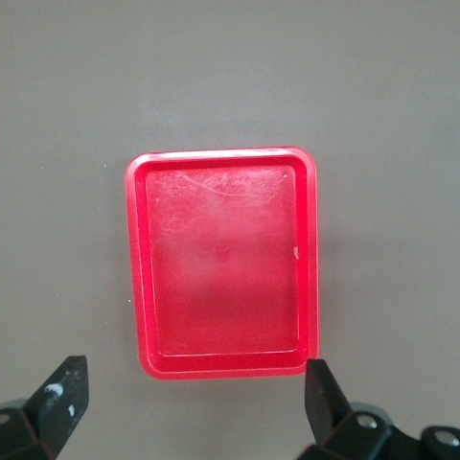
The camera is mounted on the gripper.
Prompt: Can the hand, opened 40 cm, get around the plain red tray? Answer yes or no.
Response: yes

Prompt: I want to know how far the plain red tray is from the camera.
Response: 54.0 cm

